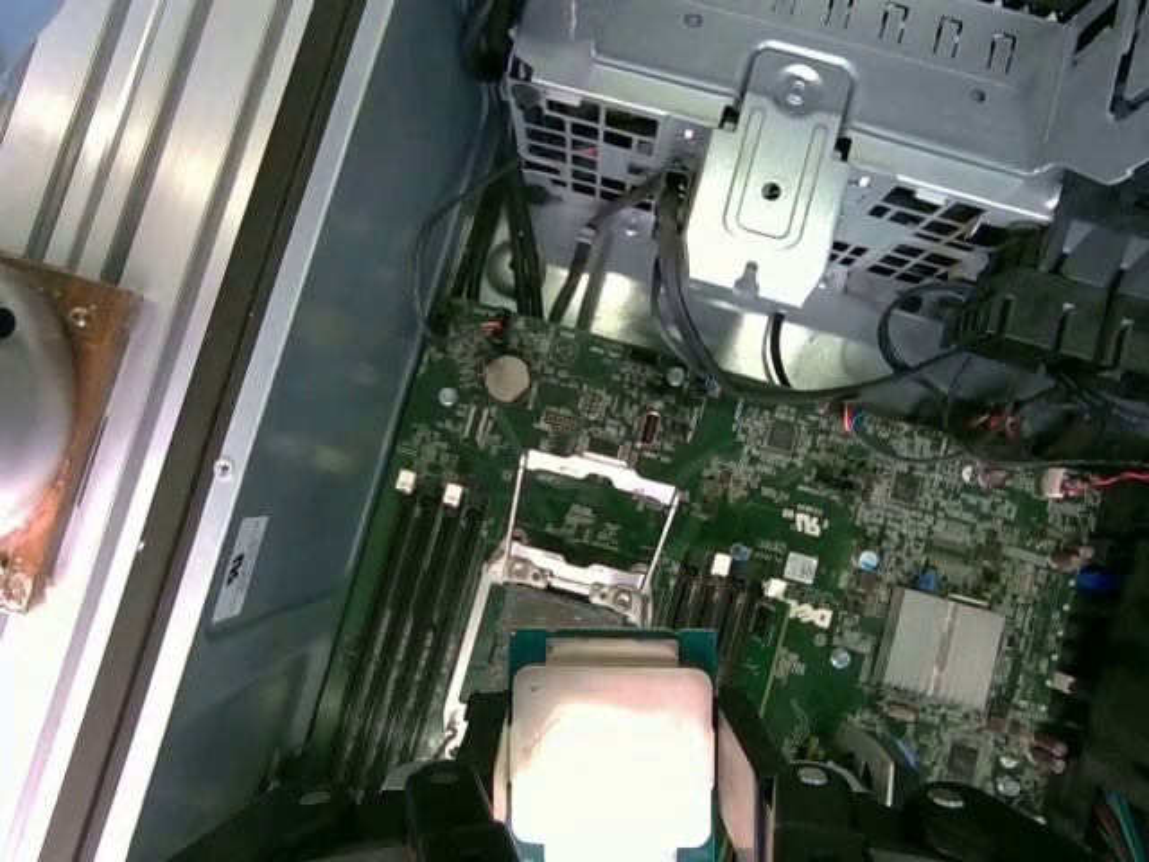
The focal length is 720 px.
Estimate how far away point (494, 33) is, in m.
0.25
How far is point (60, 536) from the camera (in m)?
0.33
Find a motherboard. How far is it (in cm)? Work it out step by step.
Location: (568, 501)
Opposite edges: (370, 532), (1046, 722)
Apparent span = sqrt((1046 - 370)^2 + (722 - 532)^2) = 702 px
True span: about 30.1 cm
Distance = focal length * true span / apparent span = 720 * 30.1 / 702 = 30.9 cm
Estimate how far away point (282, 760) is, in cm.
29.3
